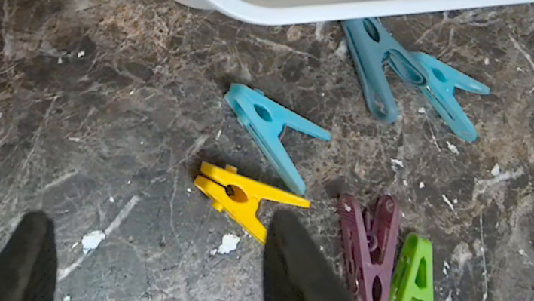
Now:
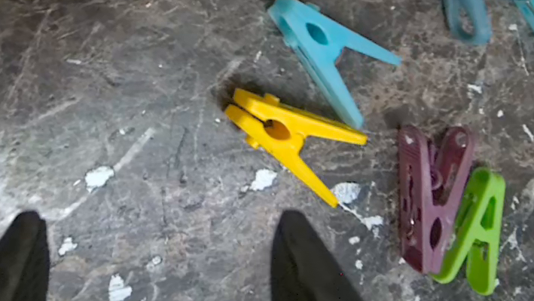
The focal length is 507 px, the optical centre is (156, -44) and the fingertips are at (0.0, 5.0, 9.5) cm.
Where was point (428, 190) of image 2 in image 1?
[365, 249]
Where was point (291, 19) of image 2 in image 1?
[242, 102]
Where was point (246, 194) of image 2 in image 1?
[215, 257]
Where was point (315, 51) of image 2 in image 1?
[263, 128]
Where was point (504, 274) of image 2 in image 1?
out of view
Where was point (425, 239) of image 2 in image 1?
[369, 296]
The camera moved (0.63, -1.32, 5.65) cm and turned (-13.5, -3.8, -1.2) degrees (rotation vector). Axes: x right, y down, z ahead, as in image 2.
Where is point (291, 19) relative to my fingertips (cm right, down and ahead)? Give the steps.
Same point in image 1: (242, 102)
Lens distortion: small, but non-square pixels can throw off triangulation
Estimated depth ≈ 17.6 cm
Right of the camera = (x − centre x) × depth ÷ focal length = (291 − 156) × 17.6 ÷ 507 = 4.7 cm
Down from the camera = (y − centre y) × depth ÷ focal length = (19 − (-44)) × 17.6 ÷ 507 = 2.2 cm
Offset = (right, down, depth) − fingertips = (4.7, 2.2, 17.6) − (0.0, 5.0, 9.5) = (4.7, -2.8, 8.1) cm
Would the fingertips close on that exact spot? no
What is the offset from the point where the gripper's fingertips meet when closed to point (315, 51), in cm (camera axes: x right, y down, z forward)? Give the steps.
Same point in image 1: (263, 128)
Lens distortion: small, but non-square pixels can throw off triangulation
Estimated depth ≈ 18.0 cm
Right of the camera ≈ 5.7 cm
Down from the camera ≈ 3.2 cm
Offset = (right, down, depth) − fingertips = (5.7, 3.2, 18.0) − (0.0, 5.0, 9.5) = (5.7, -1.8, 8.5) cm
Would the fingertips close on that exact spot? no
